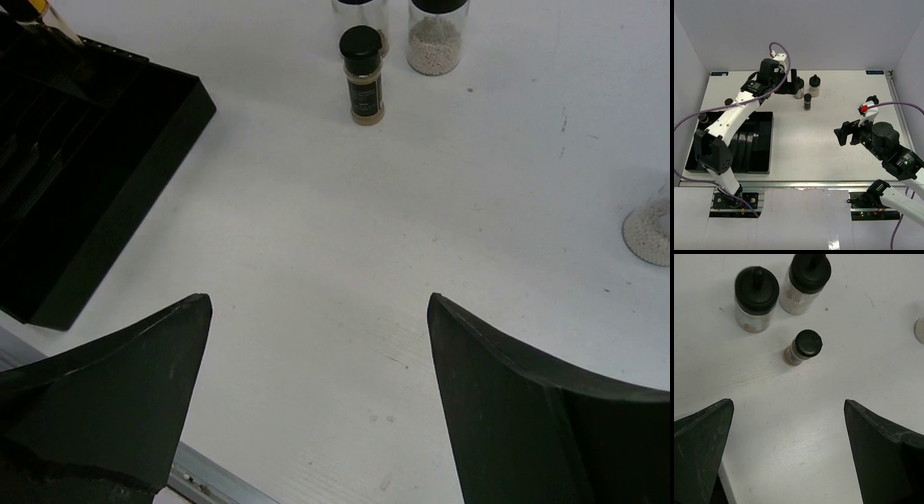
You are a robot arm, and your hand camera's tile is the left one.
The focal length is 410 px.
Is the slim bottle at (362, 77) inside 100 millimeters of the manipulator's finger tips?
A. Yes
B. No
B. No
